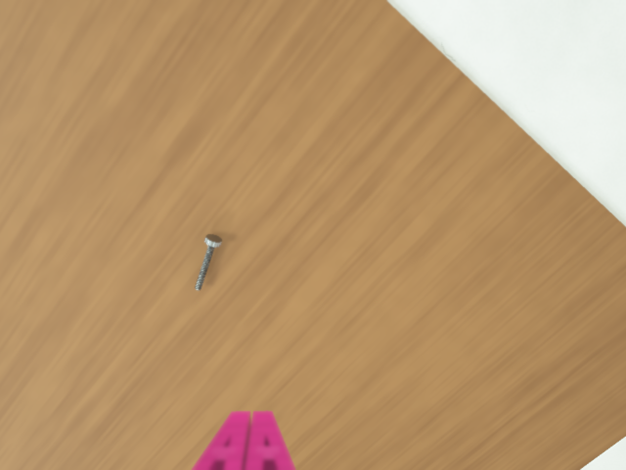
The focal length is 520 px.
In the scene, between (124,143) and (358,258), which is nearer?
(124,143)

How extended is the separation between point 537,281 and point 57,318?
0.220 meters

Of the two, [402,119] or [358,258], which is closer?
[402,119]

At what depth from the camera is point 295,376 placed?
25.8cm

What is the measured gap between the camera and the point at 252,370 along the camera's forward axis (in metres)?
0.255

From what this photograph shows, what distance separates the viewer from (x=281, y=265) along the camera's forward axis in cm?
23.1

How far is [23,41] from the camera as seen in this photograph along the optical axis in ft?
0.605

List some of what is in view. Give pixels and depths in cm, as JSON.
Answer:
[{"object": "bolt", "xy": [211, 244], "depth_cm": 21.6}]

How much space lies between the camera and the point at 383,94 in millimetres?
201

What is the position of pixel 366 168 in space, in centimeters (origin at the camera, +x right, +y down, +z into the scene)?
(2.2, -2.7, 21.4)

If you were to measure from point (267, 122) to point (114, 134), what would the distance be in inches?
2.33

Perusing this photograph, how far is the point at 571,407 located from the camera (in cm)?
27.9

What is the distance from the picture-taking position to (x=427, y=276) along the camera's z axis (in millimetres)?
238

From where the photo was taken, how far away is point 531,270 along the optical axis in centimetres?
24.0

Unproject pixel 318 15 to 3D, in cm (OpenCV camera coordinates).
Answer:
(0.2, -7.9, 18.7)

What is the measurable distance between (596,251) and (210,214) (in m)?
0.172

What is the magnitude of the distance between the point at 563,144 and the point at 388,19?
0.296 ft
